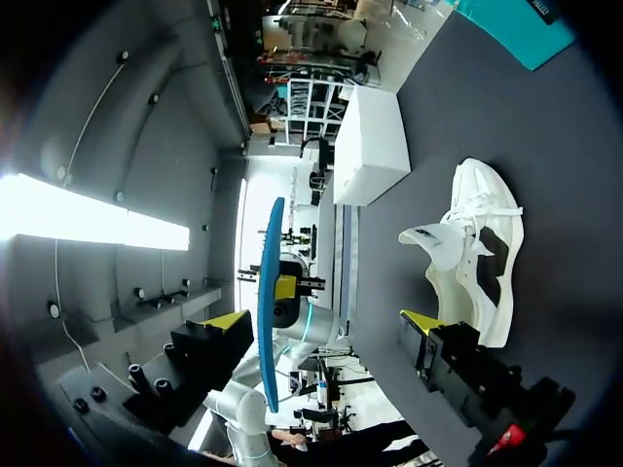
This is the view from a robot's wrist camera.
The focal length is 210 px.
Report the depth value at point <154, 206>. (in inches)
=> 92.9 inches
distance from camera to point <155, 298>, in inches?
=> 93.4 inches
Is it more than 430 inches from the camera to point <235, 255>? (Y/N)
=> N
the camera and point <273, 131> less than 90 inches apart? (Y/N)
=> N
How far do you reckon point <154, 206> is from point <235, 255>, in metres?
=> 2.465 metres
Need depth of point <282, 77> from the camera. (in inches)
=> 94.9 inches
